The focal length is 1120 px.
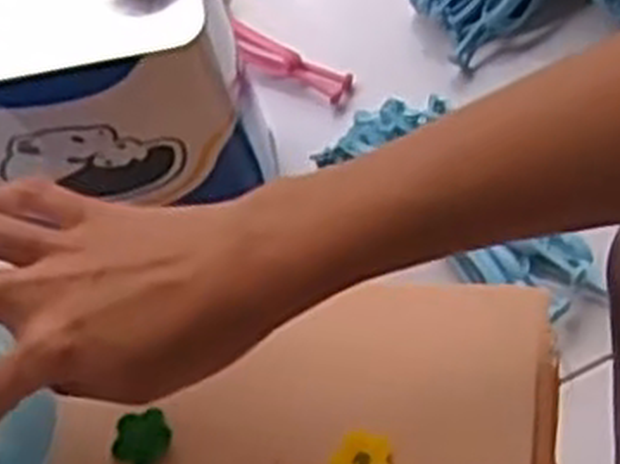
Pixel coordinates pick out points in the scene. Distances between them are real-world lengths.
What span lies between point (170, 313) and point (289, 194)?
5.7 centimetres

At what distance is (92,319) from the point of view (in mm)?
399

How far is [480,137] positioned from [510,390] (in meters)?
0.12

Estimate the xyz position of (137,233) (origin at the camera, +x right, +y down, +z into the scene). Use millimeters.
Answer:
(-60, 0, 412)

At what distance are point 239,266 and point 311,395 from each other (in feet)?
0.28

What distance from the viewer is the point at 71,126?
0.59m

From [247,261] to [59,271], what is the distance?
72mm

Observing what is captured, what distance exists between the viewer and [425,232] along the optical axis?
1.204 feet

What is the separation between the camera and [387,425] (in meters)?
0.44

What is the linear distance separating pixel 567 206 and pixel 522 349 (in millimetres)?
99

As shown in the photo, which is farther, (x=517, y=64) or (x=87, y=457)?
(x=517, y=64)

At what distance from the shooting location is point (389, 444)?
43.6 cm

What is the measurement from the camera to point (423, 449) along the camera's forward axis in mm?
434

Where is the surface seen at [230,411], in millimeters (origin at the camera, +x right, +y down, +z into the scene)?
(-30, 70, 451)

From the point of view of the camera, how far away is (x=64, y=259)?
1.354 ft

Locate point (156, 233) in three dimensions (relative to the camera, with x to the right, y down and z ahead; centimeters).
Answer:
(-5.3, 0.0, 41.1)

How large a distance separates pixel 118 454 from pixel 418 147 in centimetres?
17.8

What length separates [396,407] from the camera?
439 millimetres

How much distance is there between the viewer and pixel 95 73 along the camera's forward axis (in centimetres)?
55.5
